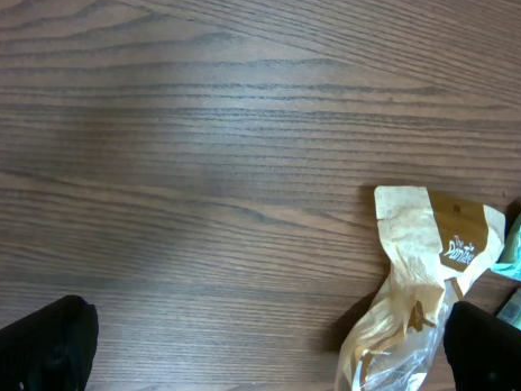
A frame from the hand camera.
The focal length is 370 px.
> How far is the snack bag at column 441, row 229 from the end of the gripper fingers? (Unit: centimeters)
22.9
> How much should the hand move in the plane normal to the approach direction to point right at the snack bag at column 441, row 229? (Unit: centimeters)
13.5 to the right, 7.9 down
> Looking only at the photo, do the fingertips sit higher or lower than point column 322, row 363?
higher
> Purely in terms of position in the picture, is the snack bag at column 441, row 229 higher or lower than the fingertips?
higher
